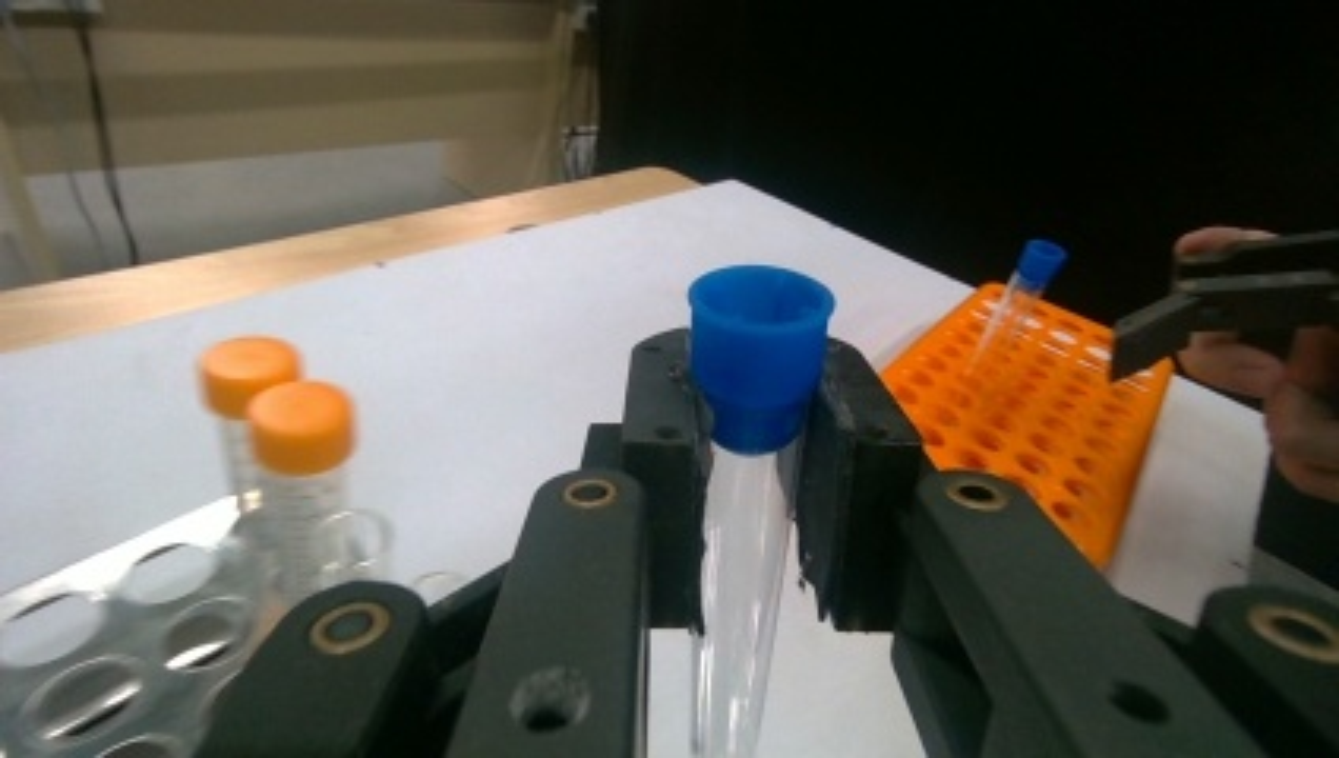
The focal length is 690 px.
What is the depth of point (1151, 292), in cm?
98.0
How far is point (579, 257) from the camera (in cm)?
51.8
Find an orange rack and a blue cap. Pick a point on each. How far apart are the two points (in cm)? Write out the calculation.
Orange rack: pixel (1024, 418), depth ≈ 34.5 cm
Blue cap: pixel (759, 358), depth ≈ 8.8 cm
Difference in the image plane ≈ 17.0 cm
Depth difference = 34.5 − 8.8 = 25.7 cm
Straight-line distance = √(difference in the image plane² + depth difference²) = √(17.0² + 25.7²) = 30.8 cm
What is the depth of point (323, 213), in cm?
193.0
